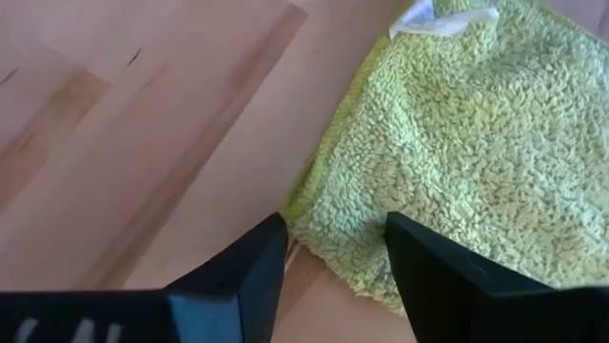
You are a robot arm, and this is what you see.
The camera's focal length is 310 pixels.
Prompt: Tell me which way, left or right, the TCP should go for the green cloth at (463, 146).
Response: right

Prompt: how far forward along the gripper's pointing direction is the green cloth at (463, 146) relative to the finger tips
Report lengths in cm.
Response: approx. 2.2 centimetres

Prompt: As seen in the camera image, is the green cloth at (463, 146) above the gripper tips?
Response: yes

